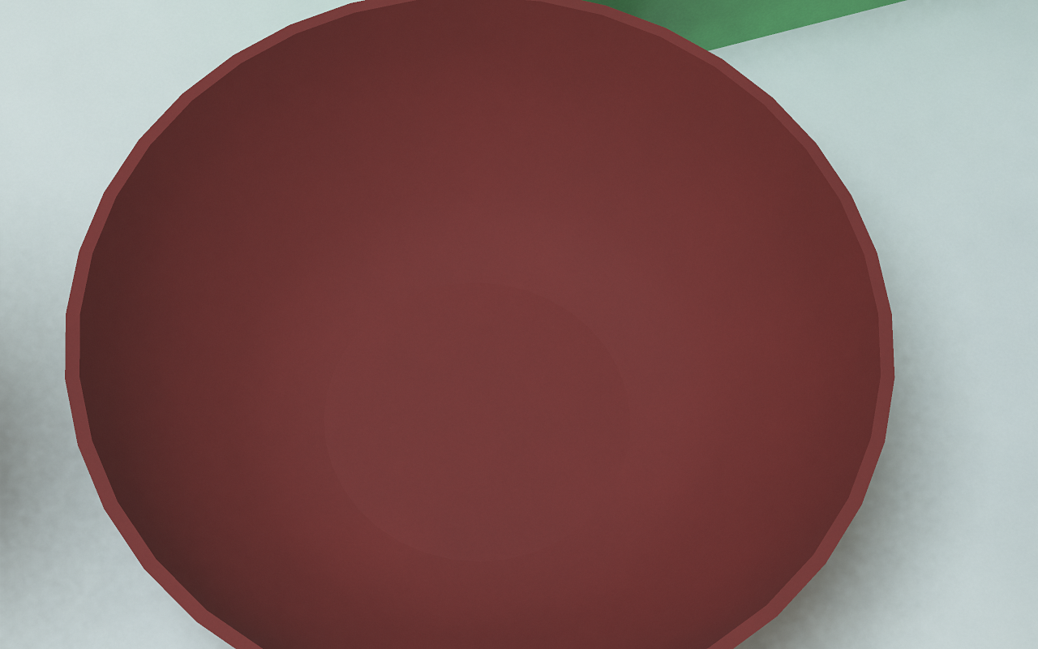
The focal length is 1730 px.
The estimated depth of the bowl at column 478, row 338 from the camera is 0.428 meters.
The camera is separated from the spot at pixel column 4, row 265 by 0.436 meters.
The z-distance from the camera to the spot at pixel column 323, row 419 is 0.415 meters.
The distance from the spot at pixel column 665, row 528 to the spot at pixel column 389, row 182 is 0.111 meters.
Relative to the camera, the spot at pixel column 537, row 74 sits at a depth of 0.424 meters.
